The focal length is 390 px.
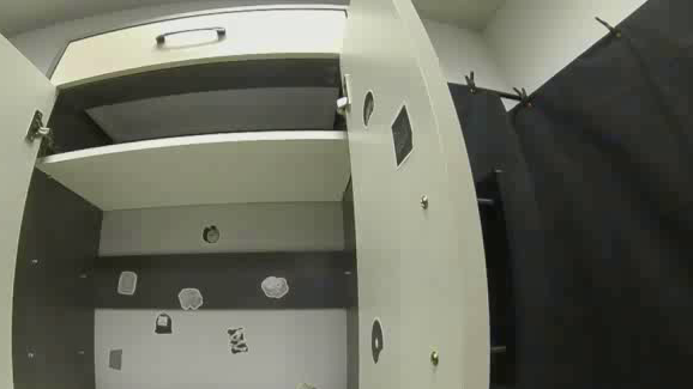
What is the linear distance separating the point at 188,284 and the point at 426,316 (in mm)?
570

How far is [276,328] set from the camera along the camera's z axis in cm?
64.2

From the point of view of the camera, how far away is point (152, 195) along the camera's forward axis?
644mm

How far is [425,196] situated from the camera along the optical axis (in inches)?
8.99

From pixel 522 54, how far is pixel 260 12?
1.54 m

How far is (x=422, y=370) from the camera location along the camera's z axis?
19.9 centimetres

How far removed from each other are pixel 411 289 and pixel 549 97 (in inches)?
43.84

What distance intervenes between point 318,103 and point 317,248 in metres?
0.31

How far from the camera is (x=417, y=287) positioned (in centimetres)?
23.0

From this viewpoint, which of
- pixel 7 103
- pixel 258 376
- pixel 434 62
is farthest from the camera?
pixel 258 376

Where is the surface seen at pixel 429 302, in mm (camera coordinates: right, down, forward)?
(49, 67, 206)

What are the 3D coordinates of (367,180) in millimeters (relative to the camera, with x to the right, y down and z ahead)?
(21, -17, 387)

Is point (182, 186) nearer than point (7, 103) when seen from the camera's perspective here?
No

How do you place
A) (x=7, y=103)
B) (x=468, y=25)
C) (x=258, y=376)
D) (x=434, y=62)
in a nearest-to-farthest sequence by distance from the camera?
(x=434, y=62), (x=7, y=103), (x=258, y=376), (x=468, y=25)

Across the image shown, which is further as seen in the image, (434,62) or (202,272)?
(202,272)

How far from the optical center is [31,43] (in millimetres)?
1530

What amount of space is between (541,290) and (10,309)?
110.3 cm

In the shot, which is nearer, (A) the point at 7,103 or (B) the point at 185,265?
(A) the point at 7,103

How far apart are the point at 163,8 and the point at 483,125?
1.76 m

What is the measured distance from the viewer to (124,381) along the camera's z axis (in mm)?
545

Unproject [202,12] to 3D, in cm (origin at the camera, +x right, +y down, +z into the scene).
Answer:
(-23.5, -40.2, 60.3)

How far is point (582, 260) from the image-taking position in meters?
0.85

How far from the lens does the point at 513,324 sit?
0.80 m
